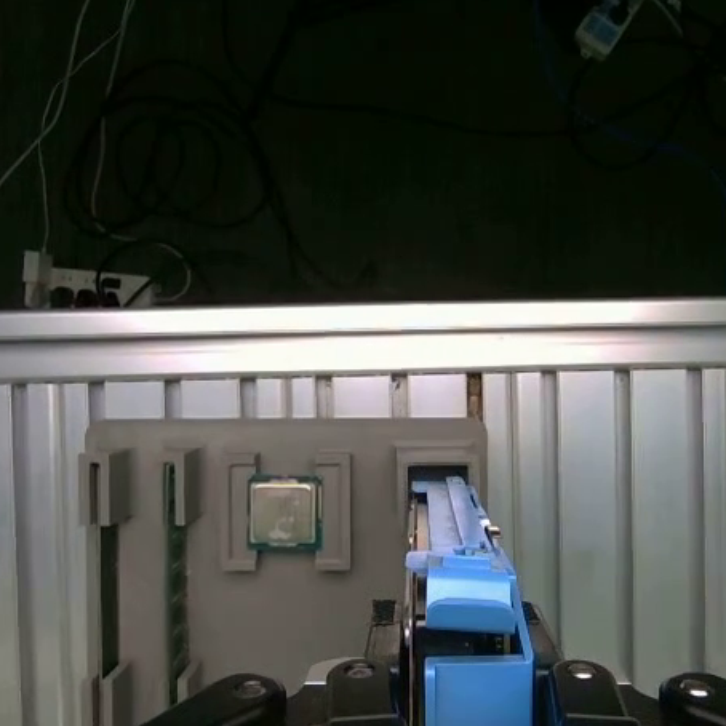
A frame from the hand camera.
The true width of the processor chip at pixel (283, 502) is 34 millimeters.
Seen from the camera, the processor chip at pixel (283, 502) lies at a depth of 312 millimeters.
